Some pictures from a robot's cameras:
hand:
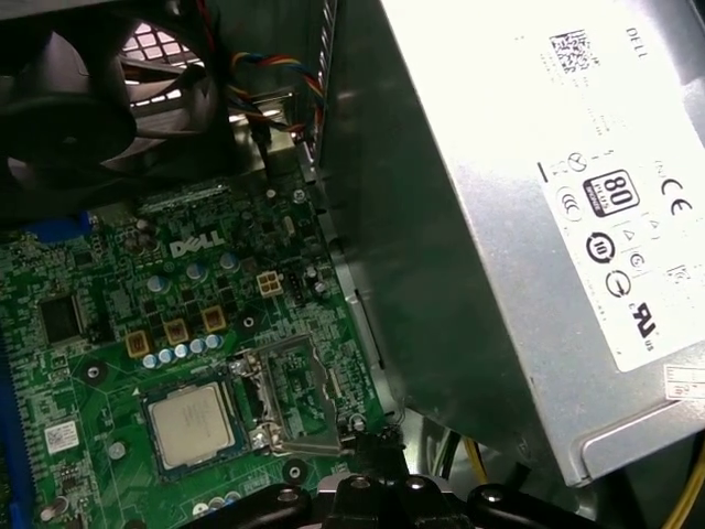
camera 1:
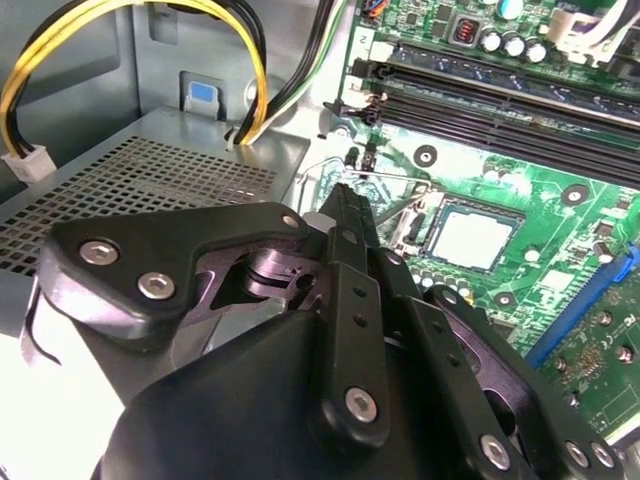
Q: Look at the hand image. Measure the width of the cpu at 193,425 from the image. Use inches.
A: About 1.3 in
